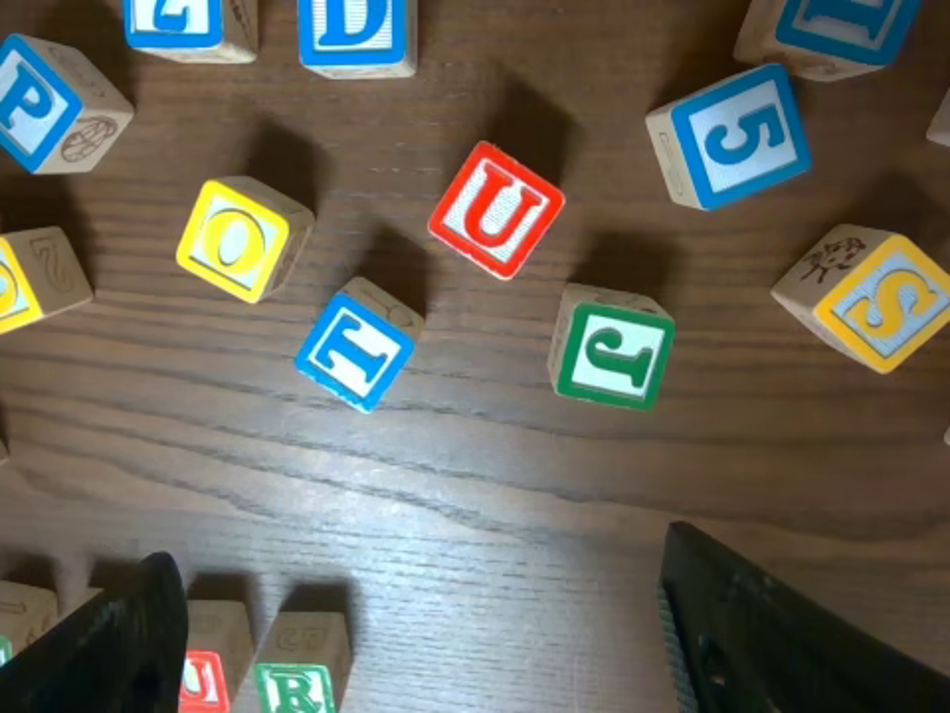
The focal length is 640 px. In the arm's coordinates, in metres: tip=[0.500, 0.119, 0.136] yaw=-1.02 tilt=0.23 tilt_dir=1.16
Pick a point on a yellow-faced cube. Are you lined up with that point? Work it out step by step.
Yellow-faced cube: at (867, 290)
Spot straight below the gripper: (455, 357)
Error right in the image ≈ 0.117 m
Error up in the image ≈ 0.032 m
Image right, in the arm's axes = (cos(yaw), sin(yaw)) = (cos(-1.02), sin(-1.02)) = (0.523, -0.852)
Image up, in the arm's axes = (-sin(yaw), cos(yaw)) = (0.852, 0.523)
Move = error right · image right + error up · image up = 0.117 · (0.523, -0.852) + 0.032 · (0.852, 0.523) = (0.088, -0.083) m
Target = tip + move = (0.500, 0.119) + (0.088, -0.083) = (0.588, 0.036) m
Length of the move = √(0.088² + (-0.083)²) = 0.121 m
Lined up (within 0.02 m)? 0.121 ≥ 0.02, so no
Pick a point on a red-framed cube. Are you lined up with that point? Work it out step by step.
Red-framed cube: at (497, 208)
Spot straight below the gripper: (455, 357)
Error right in the image ≈ 0.014 m
Error up in the image ≈ 0.053 m
Image right, in the arm's axes = (cos(yaw), sin(yaw)) = (cos(-1.02), sin(-1.02)) = (0.523, -0.852)
Image up, in the arm's axes = (-sin(yaw), cos(yaw)) = (0.852, 0.523)
Move = error right · image right + error up · image up = 0.014 · (0.523, -0.852) + 0.053 · (0.852, 0.523) = (0.052, 0.016) m
Target = tip + move = (0.500, 0.119) + (0.052, 0.016) = (0.552, 0.135) m
Length of the move = √(0.052² + 0.016²) = 0.054 m
Lined up (within 0.02 m)? 0.054 ≥ 0.02, so no
